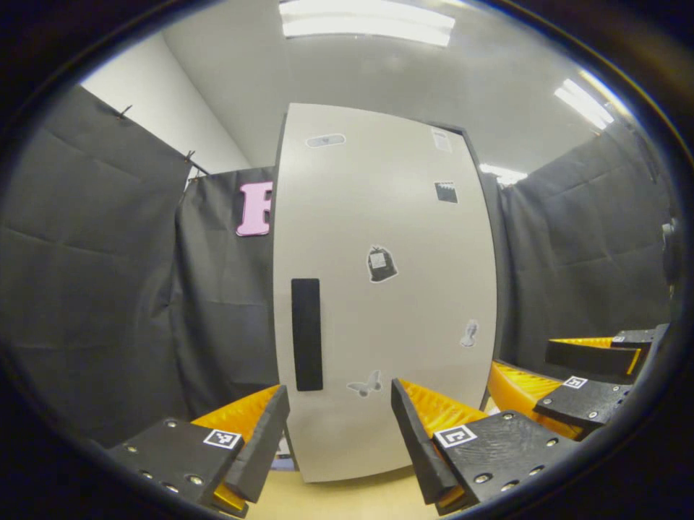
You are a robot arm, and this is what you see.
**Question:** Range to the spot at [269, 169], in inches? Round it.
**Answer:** 45 inches

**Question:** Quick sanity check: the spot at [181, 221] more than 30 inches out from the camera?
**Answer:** yes

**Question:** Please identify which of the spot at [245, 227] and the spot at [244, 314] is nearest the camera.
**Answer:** the spot at [244, 314]

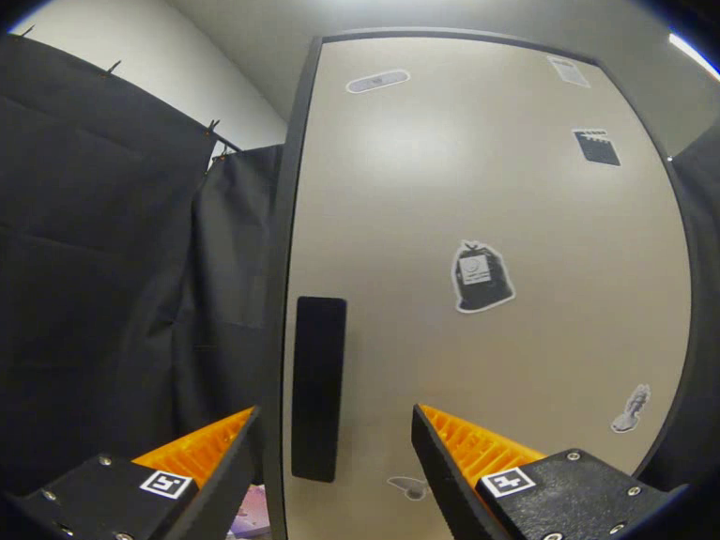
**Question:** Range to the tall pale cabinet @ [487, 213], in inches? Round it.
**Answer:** 8 inches

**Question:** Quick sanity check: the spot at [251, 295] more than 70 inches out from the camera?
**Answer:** no

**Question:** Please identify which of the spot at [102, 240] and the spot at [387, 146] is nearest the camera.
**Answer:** the spot at [387, 146]

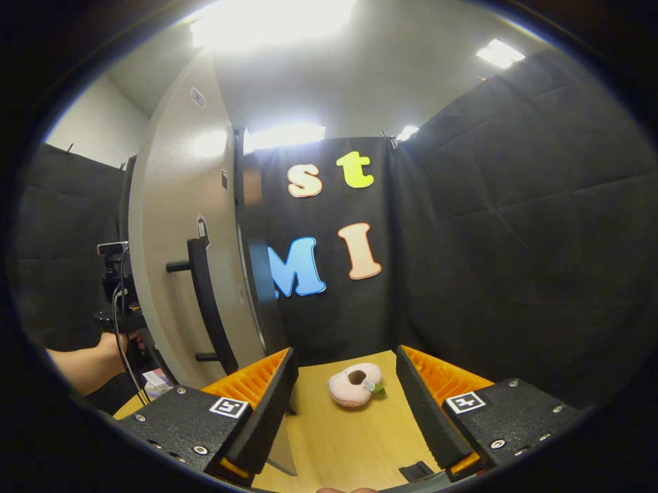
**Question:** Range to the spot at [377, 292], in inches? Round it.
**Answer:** 40 inches

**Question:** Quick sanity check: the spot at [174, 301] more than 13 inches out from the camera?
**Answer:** no

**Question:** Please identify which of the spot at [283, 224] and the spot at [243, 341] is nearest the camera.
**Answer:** the spot at [243, 341]

